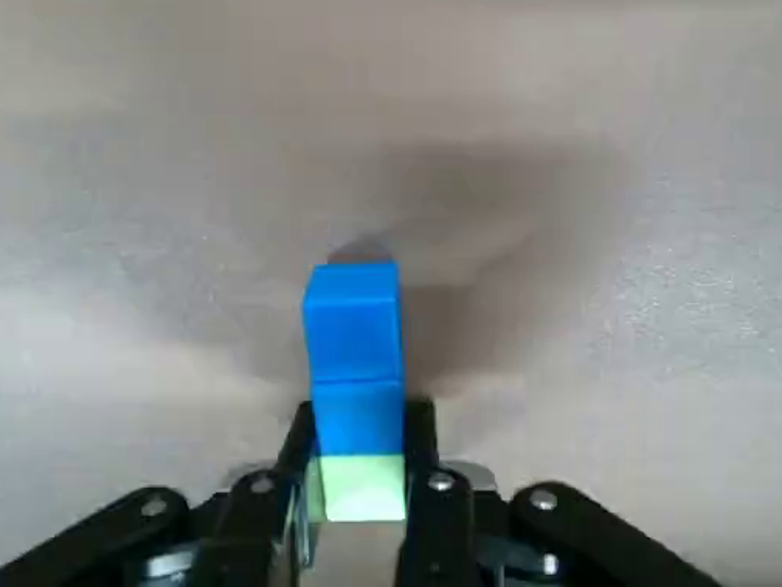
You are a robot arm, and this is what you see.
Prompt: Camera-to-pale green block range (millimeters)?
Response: approx. 132 mm

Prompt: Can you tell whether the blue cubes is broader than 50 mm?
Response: no

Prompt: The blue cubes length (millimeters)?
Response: approx. 57 mm

